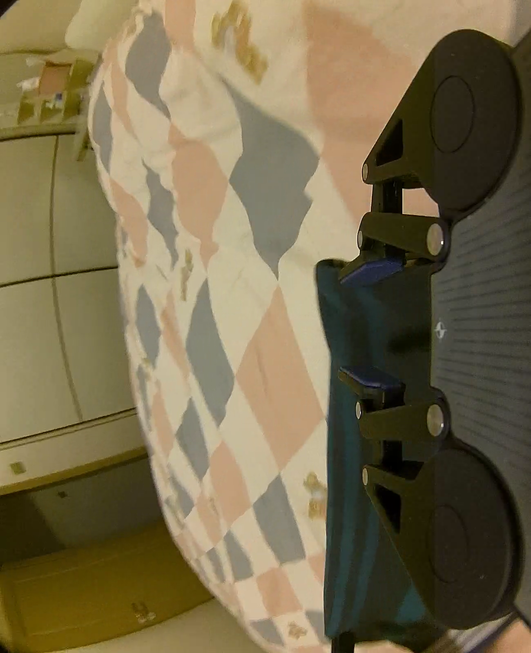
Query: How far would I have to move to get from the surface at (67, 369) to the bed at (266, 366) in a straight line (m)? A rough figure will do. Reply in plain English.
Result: I'd say 1.6 m.
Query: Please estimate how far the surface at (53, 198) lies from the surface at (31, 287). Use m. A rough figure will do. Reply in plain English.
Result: Best guess: 0.5 m.
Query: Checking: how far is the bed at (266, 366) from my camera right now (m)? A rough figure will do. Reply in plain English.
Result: I'd estimate 0.3 m.
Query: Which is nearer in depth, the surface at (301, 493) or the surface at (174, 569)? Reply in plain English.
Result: That would be the surface at (301, 493).
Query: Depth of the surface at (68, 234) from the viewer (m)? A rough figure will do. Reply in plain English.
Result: Maybe 1.4 m.
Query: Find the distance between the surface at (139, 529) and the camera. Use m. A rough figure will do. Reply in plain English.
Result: The camera is 1.9 m from the surface at (139, 529).
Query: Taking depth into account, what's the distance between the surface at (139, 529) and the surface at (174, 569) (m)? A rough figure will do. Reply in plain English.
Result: It's about 0.5 m.
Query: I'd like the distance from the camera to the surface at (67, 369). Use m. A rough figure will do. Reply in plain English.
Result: Approximately 1.5 m.
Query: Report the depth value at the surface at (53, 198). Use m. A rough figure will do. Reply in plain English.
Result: I'd estimate 1.2 m.
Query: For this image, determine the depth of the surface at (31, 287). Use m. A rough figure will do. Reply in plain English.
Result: Looks like 1.3 m.
